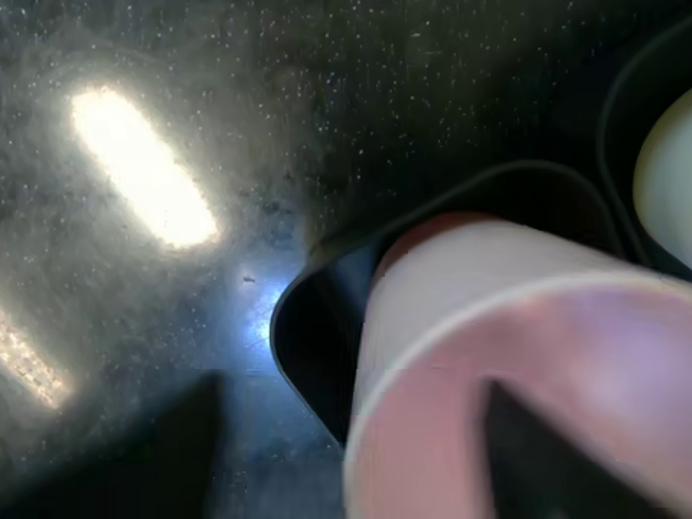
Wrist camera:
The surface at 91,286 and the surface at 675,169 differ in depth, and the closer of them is the surface at 675,169.
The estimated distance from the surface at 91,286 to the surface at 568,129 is 16.1 cm.
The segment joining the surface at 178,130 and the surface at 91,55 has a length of 3.1 cm.
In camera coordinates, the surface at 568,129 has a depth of 14.3 cm.
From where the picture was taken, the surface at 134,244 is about 15.1 cm away.
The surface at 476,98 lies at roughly 14.4 cm from the camera.
